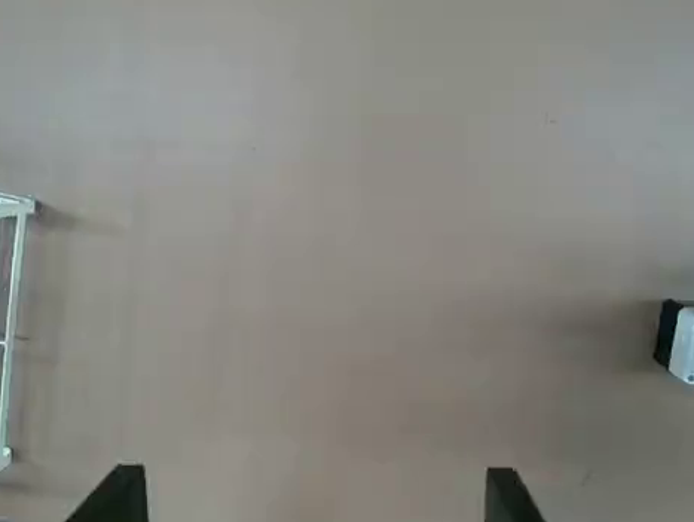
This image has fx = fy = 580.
The real-world distance between the spot at column 48, row 30 and the spot at column 647, row 493 is approximately 32.4in.
Looking through the camera, the spot at column 647, row 493 is about 25.5in away.
Relative to the camera, the spot at column 621, row 205 sits at a depth of 23.6in.
The spot at column 363, row 258 is at a depth of 24.3in.
The spot at column 670, row 20 lies at a distance from the spot at column 621, row 205 of about 7.2in.
The spot at column 422, row 335 sits 24.7in from the camera.
The real-world distance between the spot at column 422, row 335 and the spot at column 332, row 107 is approximately 10.2in.
